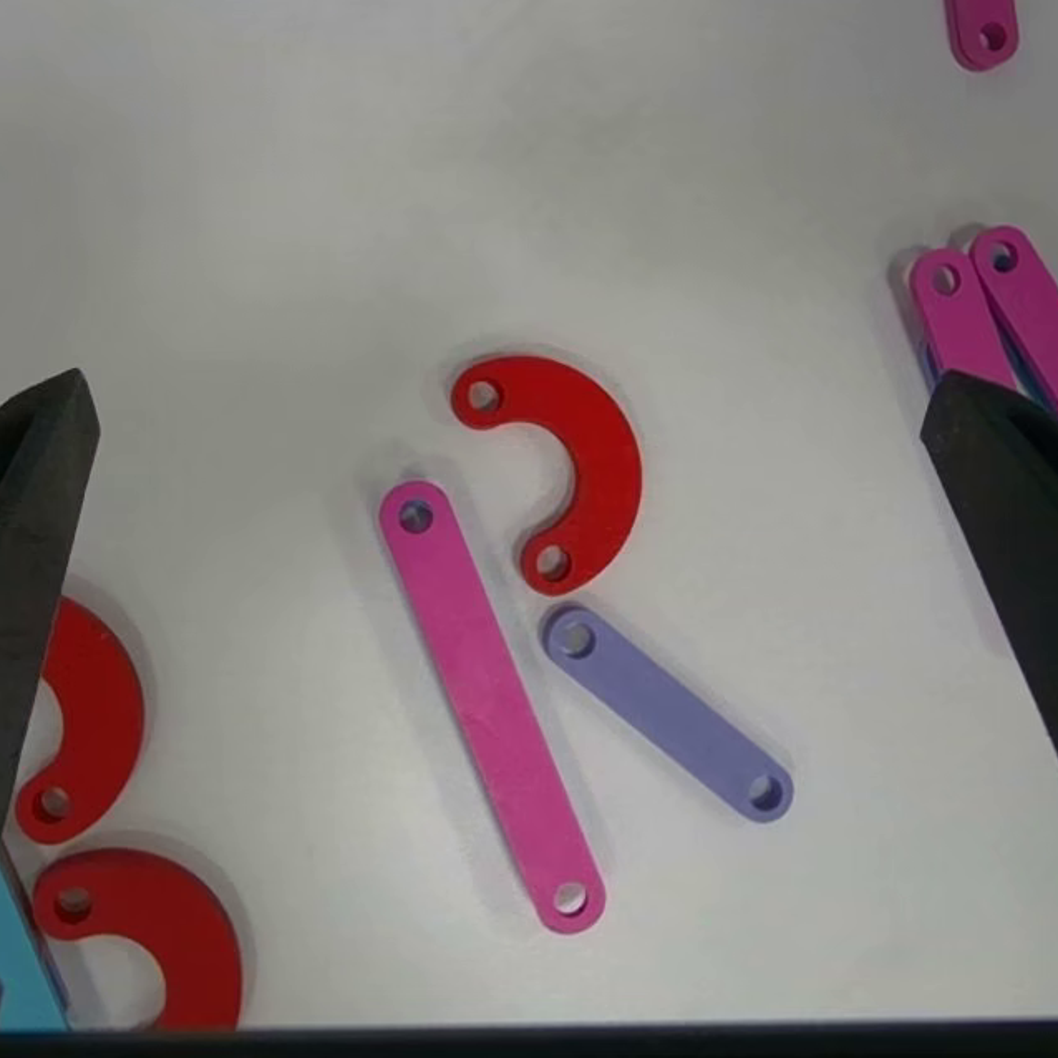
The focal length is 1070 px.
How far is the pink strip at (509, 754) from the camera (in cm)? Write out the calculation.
Actual size ~ 13.2 cm
Edges: (401, 484), (580, 929)
Size in pixels = sqrt((580 - 401)**2 + (929 - 484)**2) = 480 px
Distance = focal length * actual size / size in pixels = 1070 * 13.2 / 480 = 29.4 cm
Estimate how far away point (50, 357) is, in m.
0.293
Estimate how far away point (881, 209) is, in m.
0.324
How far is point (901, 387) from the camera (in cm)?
32.2
